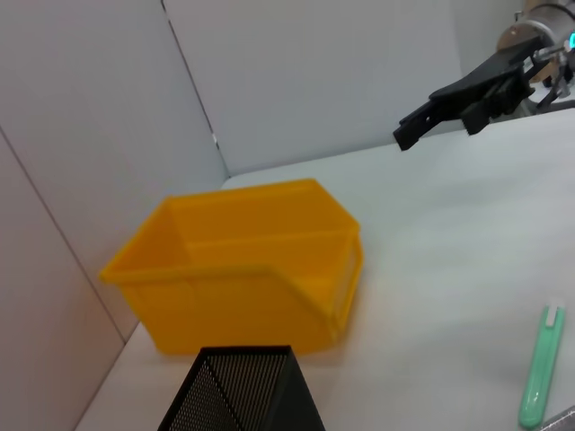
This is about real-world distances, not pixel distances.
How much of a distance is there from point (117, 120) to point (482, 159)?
470 mm

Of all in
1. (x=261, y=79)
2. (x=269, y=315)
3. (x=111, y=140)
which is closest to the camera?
(x=269, y=315)

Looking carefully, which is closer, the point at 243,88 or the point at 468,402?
the point at 468,402

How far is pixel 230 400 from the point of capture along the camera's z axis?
40.3 cm

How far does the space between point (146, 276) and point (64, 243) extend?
115 millimetres

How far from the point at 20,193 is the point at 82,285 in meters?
0.116

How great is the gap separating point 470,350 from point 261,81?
1.775 feet

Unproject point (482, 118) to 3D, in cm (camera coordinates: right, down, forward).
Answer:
(12.4, -6.1, 33.9)

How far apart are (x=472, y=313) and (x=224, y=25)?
0.555 m

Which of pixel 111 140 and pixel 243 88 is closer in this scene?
pixel 111 140

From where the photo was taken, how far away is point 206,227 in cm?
61.7

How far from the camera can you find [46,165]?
55.0 cm

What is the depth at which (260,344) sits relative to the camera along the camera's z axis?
52.1 centimetres

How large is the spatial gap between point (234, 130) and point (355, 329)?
1.561ft

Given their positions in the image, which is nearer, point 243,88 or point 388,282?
point 388,282

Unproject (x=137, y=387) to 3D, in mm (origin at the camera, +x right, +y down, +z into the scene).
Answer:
(-144, 171, 555)

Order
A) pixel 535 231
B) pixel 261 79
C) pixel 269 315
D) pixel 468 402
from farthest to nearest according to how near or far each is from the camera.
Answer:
pixel 261 79, pixel 535 231, pixel 269 315, pixel 468 402

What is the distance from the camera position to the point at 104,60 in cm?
66.5

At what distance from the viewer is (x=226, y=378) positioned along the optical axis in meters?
0.396

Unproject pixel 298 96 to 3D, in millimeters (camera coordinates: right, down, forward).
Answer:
(27, -190, 855)

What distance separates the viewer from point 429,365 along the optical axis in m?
0.463

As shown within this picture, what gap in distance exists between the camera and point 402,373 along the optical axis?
463mm

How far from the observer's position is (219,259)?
0.634 meters
